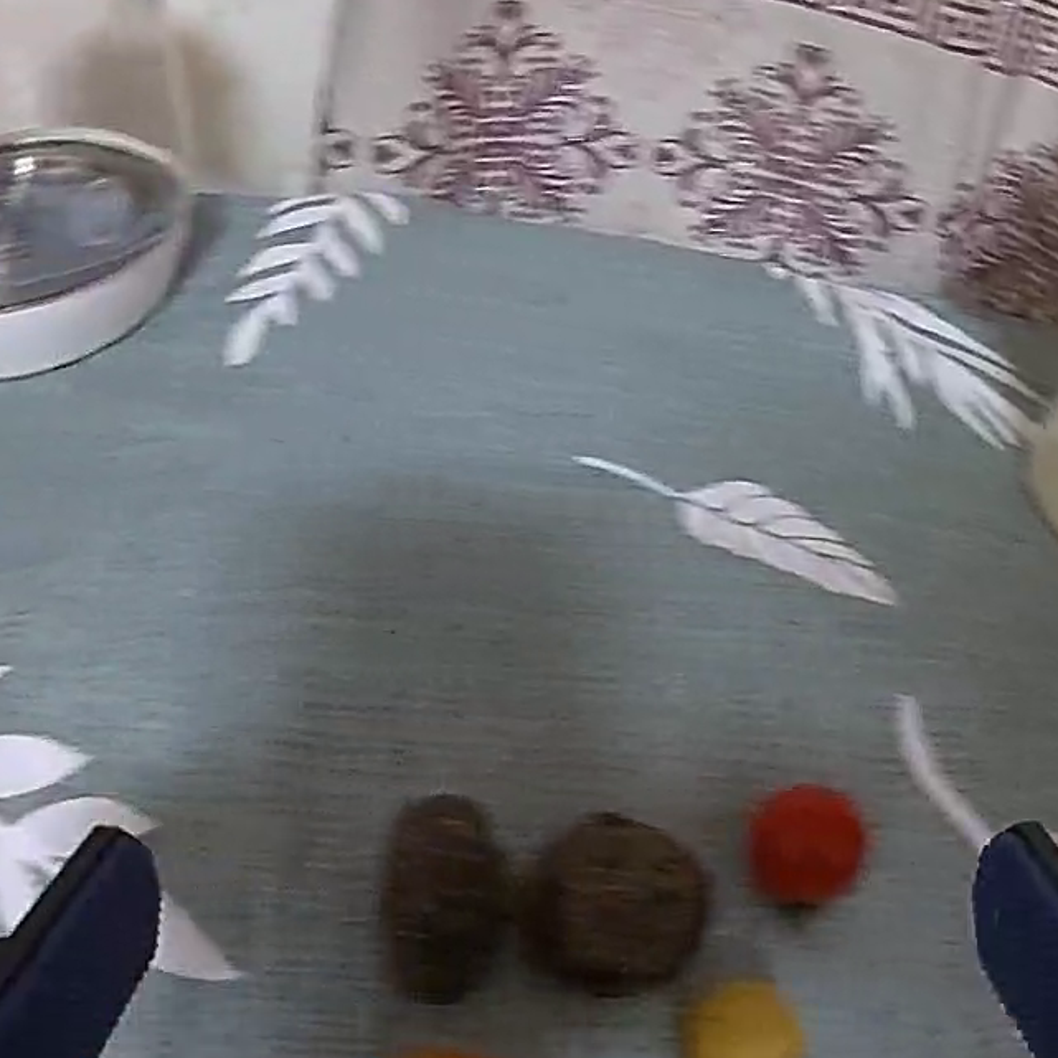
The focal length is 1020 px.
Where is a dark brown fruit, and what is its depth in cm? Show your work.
Position in the image: (618, 898)
Edges: (533, 869), (699, 943)
Size in pixels = √((699 − 533)² + (943 − 869)²) = 182 px
Actual size ≈ 3.9 cm
Distance = focal length × actual size / size in pixels = 1020 × 3.9 / 182 = 21.9 cm
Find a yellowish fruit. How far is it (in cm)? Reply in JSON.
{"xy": [746, 1047], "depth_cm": 18.1}
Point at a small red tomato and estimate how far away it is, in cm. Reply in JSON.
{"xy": [811, 839], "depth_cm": 21.9}
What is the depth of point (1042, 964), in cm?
9.1
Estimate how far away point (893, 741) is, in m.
0.270
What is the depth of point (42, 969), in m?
0.080
